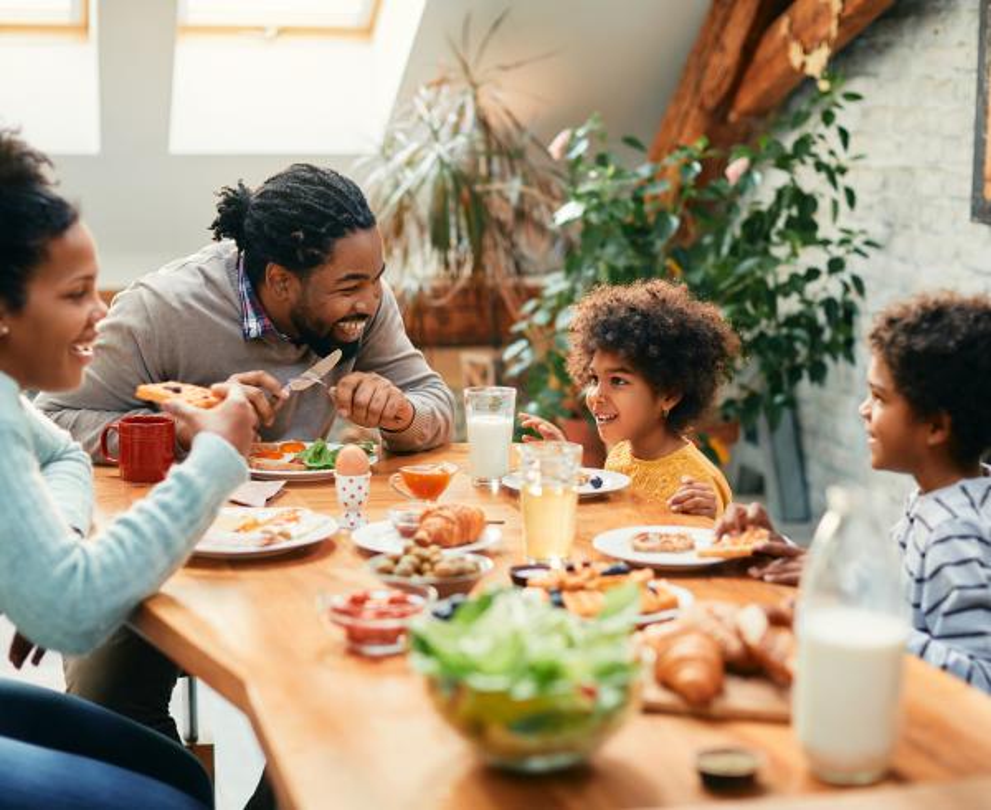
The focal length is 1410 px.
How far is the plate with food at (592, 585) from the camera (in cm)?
153.9
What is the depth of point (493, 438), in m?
2.252
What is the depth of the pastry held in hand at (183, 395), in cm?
202.5
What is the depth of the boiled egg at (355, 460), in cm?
196.2
